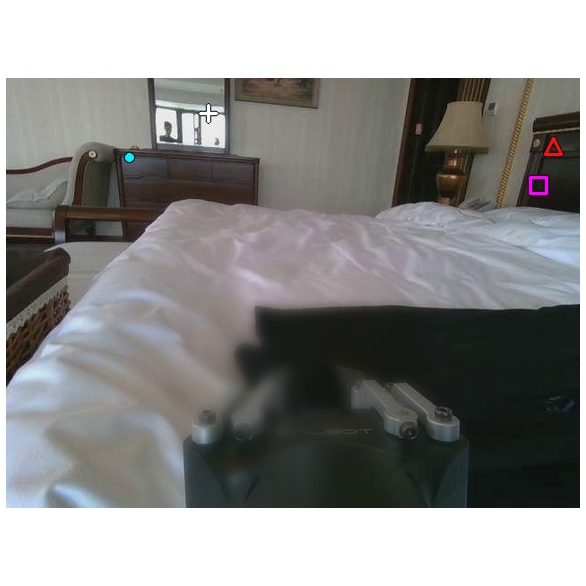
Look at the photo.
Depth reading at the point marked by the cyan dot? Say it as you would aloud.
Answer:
Nine feet
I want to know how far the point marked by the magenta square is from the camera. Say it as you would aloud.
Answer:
Seven feet
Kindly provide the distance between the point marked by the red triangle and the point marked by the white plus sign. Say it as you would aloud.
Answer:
Nine feet
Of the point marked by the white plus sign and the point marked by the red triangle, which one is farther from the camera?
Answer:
The point marked by the white plus sign
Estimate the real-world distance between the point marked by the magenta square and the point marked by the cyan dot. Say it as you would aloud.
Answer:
Ten feet
